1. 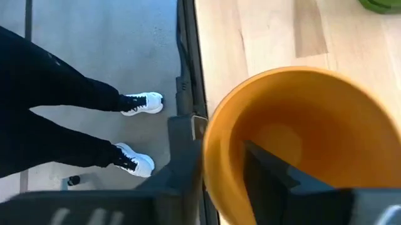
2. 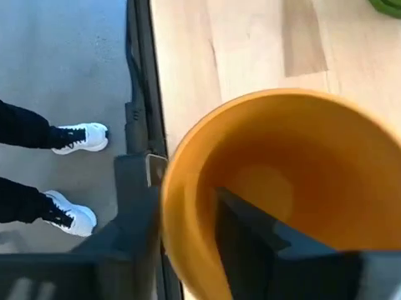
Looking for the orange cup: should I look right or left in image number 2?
Right.

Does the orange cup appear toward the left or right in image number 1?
Right.

